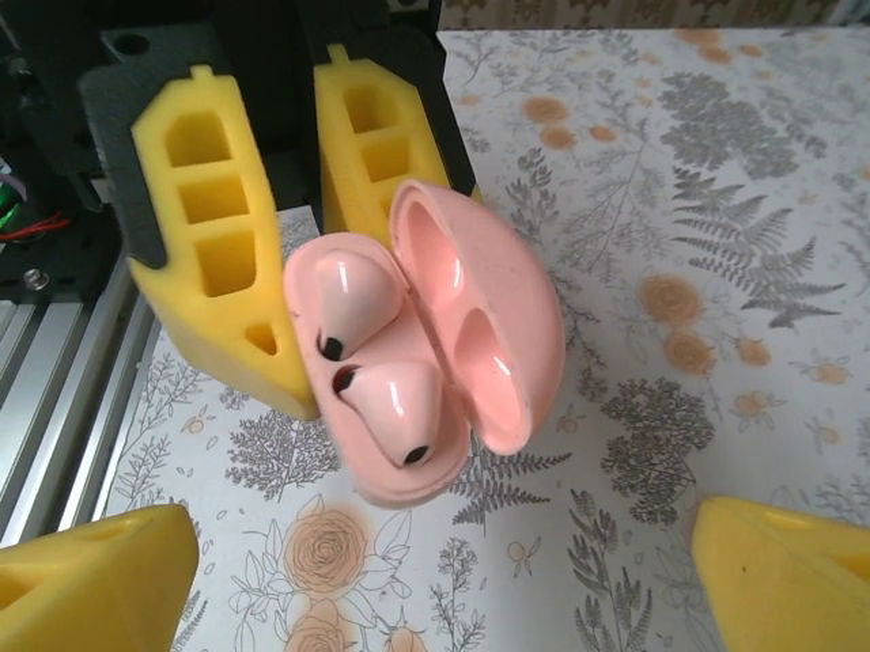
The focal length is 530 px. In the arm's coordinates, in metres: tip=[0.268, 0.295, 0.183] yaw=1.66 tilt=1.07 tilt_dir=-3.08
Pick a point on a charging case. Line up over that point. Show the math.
Charging case: at (388, 469)
Spot straight below the gripper: (445, 527)
Offset right in the image ~ -0.010 m
Offset up in the image ~ 0.004 m
Image right, in the arm's axes = (cos(yaw), sin(yaw)) = (cos(1.66), sin(1.66)) = (-0.089, 0.996)
Image up, in the arm's axes = (-sin(yaw), cos(yaw)) = (-0.996, -0.089)
Move = offset right * image right + offset up * image up = -0.010 * (-0.089, 0.996) + 0.004 * (-0.996, -0.089) = (-0.003, -0.010) m
New position = tip + move = (0.268, 0.295) + (-0.003, -0.010) = (0.265, 0.285) m
Length of the move = sqrt((-0.003)**2 + (-0.010)**2) = 0.010 m
Lined up before the move (within 0.02 m)? 0.010 < 0.02, so yes
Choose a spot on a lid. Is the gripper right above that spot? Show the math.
Lid: at (496, 306)
Spot straight below the gripper: (445, 527)
Offset right in the image ~ 0.006 m
Offset up in the image ~ 0.020 m
Image right, in the arm's axes = (cos(yaw), sin(yaw)) = (cos(1.66), sin(1.66)) = (-0.089, 0.996)
Image up, in the arm's axes = (-sin(yaw), cos(yaw)) = (-0.996, -0.089)
Move = offset right * image right + offset up * image up = 0.006 * (-0.089, 0.996) + 0.020 * (-0.996, -0.089) = (-0.020, 0.004) m
New position = tip + move = (0.268, 0.295) + (-0.020, 0.004) = (0.248, 0.299) m
Length of the move = sqrt((-0.020)**2 + 0.004**2) = 0.02040 m
Lined up (within 0.02 m)? 0.02040 >= 0.02, so no
